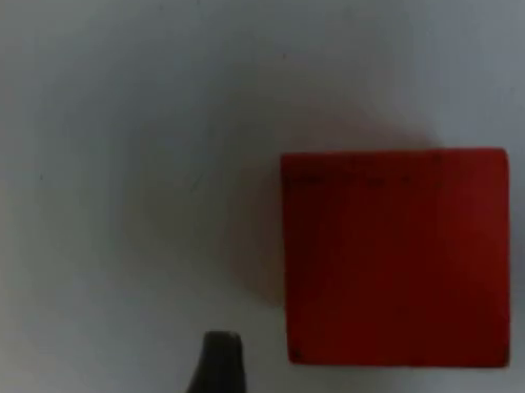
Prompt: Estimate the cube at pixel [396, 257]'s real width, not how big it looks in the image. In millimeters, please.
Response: It measures about 49 millimeters.

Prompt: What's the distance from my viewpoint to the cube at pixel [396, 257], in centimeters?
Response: Roughly 14.6 centimeters from the viewpoint.

